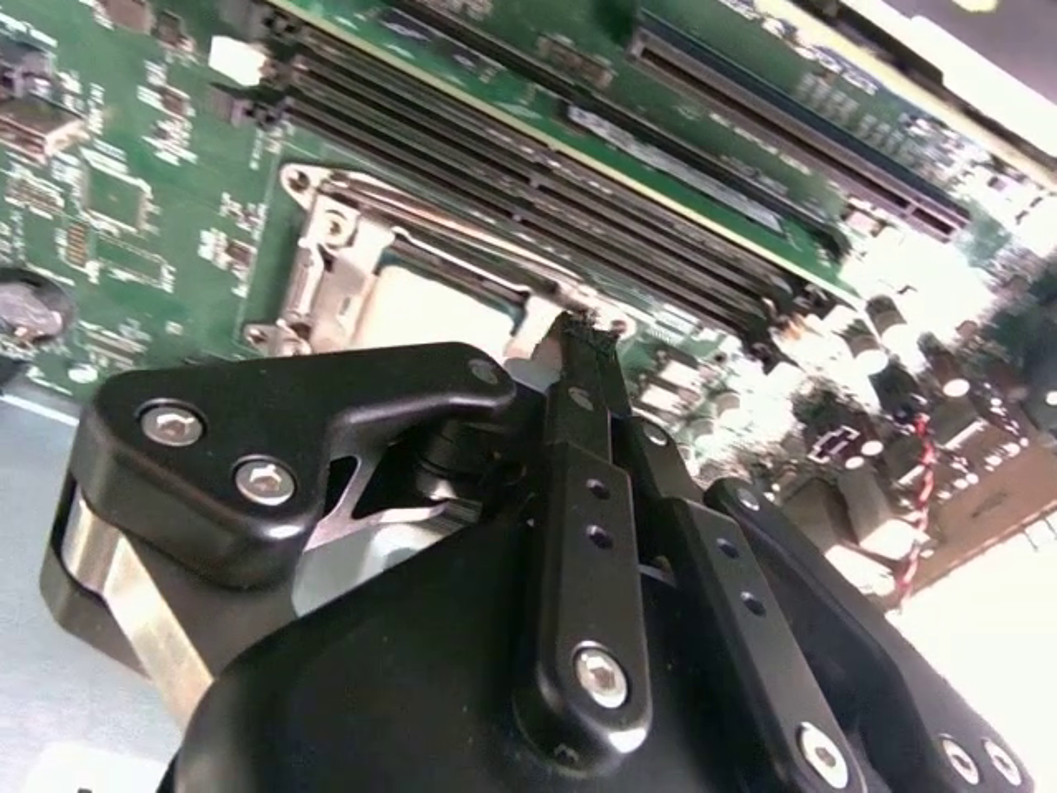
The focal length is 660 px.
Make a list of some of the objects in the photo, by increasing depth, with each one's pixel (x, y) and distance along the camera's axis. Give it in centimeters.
- green motherboard: [677, 157]; 14.9 cm
- red twisted wire: [904, 580]; 20.3 cm

